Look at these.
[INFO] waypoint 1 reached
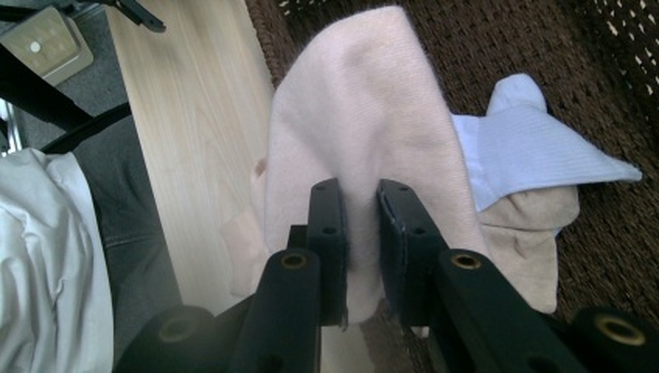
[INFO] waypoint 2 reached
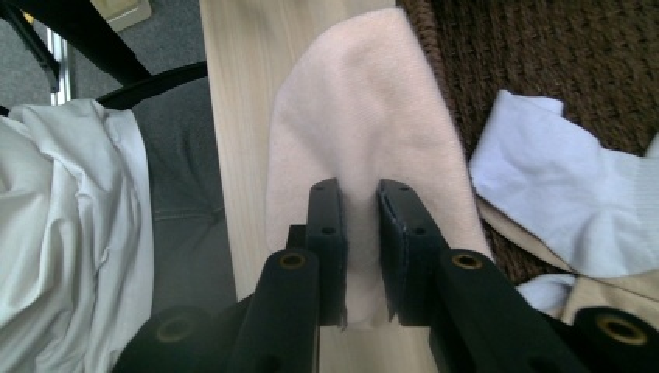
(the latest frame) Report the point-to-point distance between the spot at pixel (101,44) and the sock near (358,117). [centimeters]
55.0 cm.
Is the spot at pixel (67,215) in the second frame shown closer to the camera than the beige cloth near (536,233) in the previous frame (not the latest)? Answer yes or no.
No.
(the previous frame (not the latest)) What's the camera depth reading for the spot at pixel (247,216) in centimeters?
31.3 cm.
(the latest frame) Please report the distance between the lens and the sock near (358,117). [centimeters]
10.5 cm.
